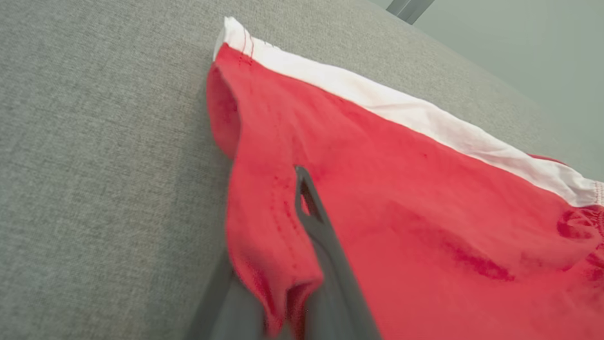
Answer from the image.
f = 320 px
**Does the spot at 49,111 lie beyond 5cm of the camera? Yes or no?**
Yes.

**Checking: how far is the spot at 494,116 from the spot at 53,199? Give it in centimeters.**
About 35.7cm.

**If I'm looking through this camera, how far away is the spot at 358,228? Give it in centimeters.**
About 15.1cm.

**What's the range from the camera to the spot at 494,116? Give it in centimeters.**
About 32.2cm.

